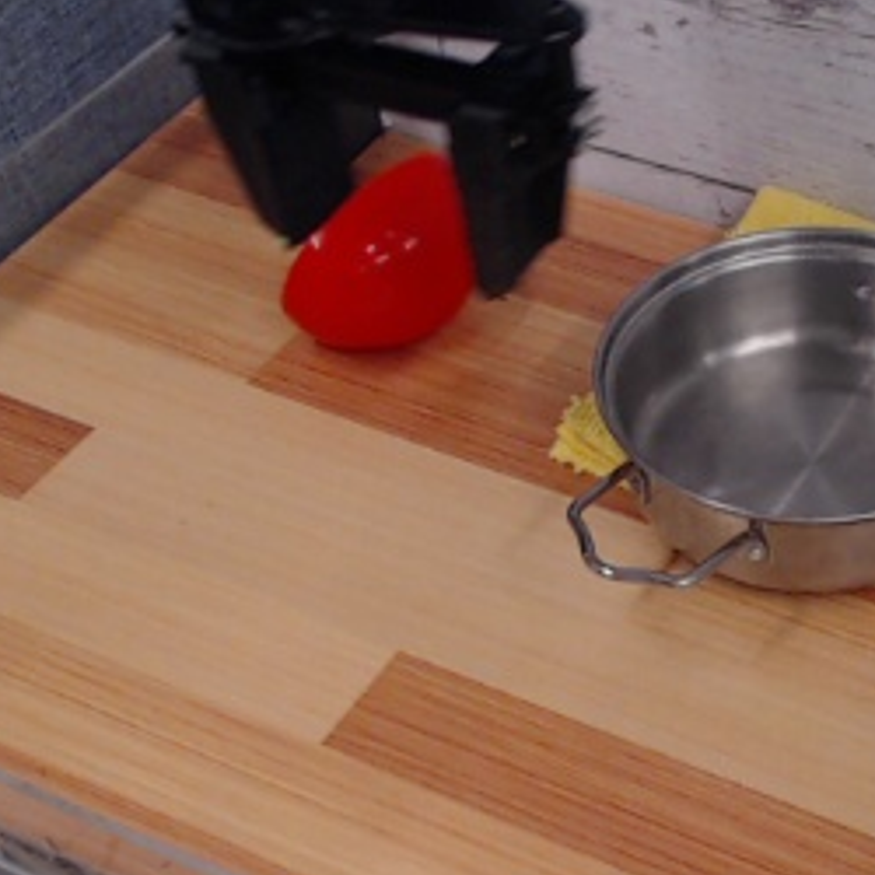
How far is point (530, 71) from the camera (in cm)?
42.4
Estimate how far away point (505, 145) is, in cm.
42.5
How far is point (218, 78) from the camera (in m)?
0.451
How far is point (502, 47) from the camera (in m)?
0.429
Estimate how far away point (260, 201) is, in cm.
47.5
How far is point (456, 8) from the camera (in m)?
0.420
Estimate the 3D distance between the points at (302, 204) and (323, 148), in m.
0.014
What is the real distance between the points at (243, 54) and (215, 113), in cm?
1.7
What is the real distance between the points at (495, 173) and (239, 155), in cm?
7.0
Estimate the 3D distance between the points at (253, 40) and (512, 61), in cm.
6.4
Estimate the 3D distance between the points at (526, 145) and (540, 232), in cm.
3.6
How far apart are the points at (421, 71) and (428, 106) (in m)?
0.007
